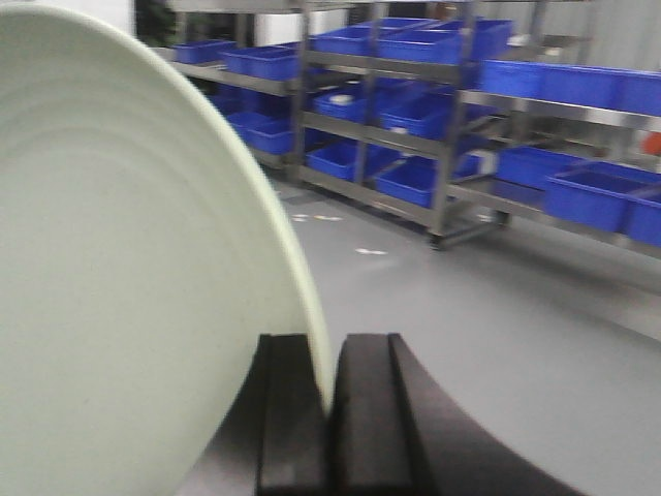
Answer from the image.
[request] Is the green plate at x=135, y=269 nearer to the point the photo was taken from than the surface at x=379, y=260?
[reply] Yes
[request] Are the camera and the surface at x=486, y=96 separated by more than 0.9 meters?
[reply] Yes
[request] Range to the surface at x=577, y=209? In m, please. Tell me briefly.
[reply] 2.07 meters.
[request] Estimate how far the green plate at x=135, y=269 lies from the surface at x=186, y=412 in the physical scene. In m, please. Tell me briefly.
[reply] ~0.05 meters
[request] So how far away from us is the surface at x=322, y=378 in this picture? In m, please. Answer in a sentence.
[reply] I'd estimate 0.10 meters.
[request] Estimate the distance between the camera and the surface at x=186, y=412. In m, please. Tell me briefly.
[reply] Estimated at 0.16 meters.
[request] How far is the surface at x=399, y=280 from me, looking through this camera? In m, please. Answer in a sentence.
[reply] It's roughly 2.39 meters from the lens.
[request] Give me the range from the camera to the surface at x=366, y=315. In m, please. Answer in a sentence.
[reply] I'd say 2.10 meters.
